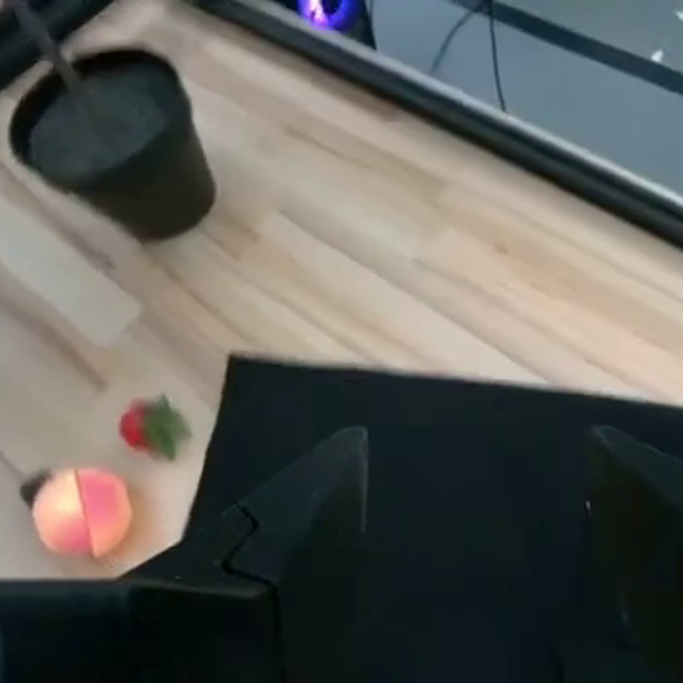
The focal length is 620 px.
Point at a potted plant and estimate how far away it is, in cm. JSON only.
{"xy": [105, 139], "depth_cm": 41.8}
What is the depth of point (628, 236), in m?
0.43
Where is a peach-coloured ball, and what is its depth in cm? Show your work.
Pixel: (80, 505)
Edge pixels: (82, 469), (82, 554)
Size in pixels = 554 - 469 = 85 px
Real size ~ 4.9 cm
Distance = focal length * real size / size in pixels = 620 * 4.9 / 85 = 35.7 cm
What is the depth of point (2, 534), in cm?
39.3
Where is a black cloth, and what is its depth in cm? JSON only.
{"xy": [484, 606], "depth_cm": 33.7}
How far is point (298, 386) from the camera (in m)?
0.41
